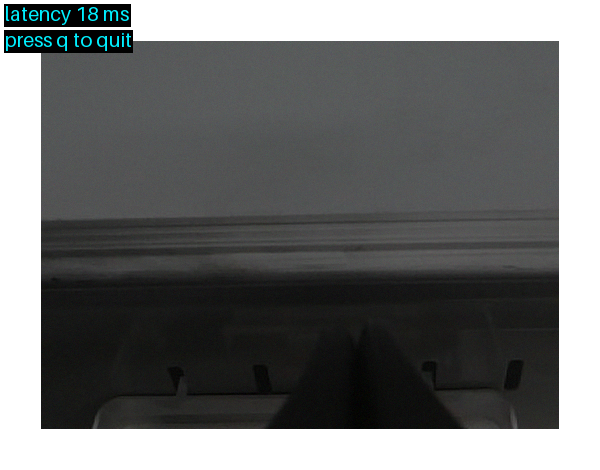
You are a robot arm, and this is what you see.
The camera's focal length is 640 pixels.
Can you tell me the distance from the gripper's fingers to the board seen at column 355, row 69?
Approximately 11.0 centimetres

